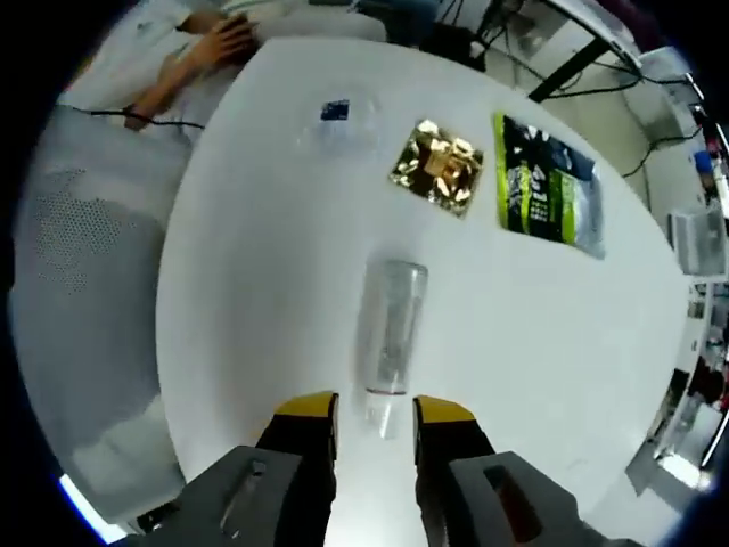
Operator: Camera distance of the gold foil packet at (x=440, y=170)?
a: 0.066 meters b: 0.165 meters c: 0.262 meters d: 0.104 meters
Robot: b
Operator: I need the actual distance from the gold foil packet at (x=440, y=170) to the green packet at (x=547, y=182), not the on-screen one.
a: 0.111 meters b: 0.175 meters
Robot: a
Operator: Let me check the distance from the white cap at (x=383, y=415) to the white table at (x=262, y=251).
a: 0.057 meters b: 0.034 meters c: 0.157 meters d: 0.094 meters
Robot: c
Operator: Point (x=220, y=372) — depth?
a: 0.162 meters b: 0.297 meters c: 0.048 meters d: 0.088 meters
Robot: a
